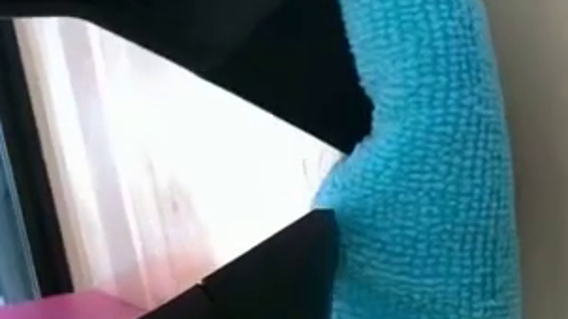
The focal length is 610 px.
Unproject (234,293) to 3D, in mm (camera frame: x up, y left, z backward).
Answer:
(-16, 5, -76)

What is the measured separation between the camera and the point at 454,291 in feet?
0.349

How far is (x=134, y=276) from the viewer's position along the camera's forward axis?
0.314 m

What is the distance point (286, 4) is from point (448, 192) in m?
0.044

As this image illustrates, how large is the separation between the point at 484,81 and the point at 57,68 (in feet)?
0.939

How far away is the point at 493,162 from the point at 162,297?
0.701 ft

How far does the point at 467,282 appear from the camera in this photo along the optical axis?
0.106m

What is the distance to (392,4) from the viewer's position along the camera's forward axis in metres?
0.103

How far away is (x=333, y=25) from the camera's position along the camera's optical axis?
11.2 cm

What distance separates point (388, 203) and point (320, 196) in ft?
0.049

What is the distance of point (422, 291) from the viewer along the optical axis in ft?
0.355

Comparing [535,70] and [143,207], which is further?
[143,207]

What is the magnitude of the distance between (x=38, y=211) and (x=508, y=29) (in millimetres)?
410

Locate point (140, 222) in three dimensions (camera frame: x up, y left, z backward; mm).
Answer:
(-28, 61, -288)

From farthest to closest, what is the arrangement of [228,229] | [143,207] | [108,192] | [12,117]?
[12,117] > [108,192] > [143,207] > [228,229]

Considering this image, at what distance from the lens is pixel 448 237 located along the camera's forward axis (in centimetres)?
10.6

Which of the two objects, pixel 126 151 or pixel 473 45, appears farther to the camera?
pixel 126 151

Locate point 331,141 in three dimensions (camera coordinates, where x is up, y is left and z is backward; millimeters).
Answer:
(4, -10, -122)

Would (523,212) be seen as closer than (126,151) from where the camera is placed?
Yes

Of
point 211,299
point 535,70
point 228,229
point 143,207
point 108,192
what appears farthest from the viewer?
point 108,192

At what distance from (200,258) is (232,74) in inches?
5.40

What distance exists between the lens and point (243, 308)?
0.072 m

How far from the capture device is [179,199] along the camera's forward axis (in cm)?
24.4
